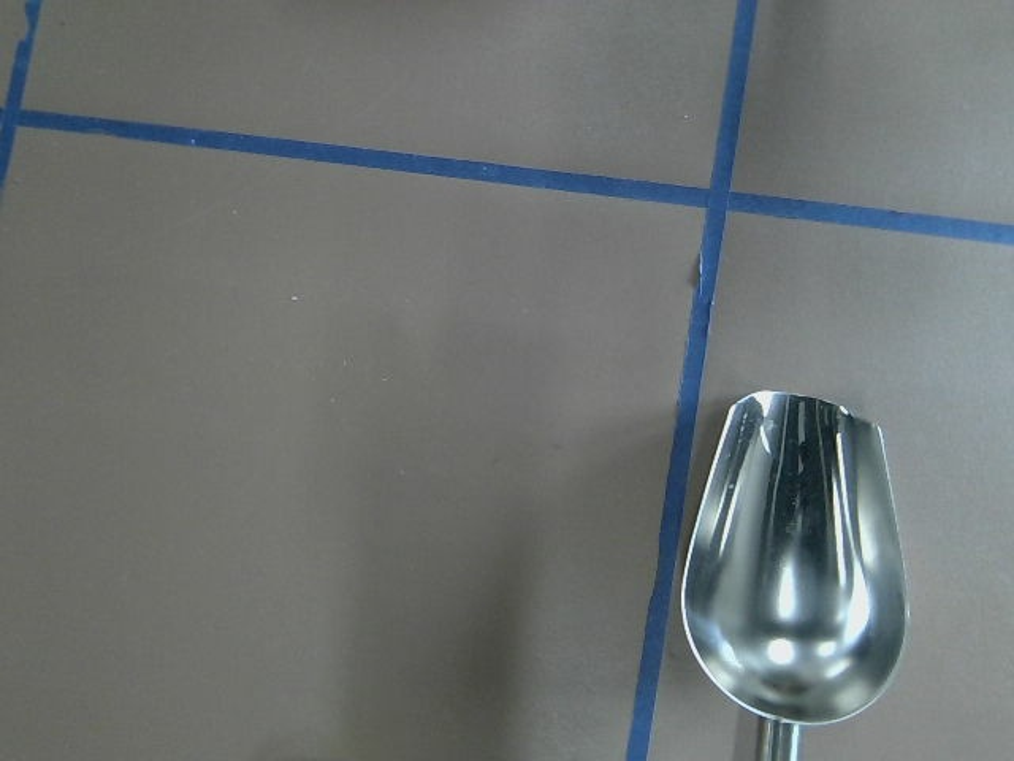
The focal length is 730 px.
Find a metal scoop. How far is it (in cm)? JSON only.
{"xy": [794, 579], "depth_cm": 34.4}
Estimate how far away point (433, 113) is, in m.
0.395
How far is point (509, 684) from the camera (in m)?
0.371
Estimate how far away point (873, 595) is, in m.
0.338
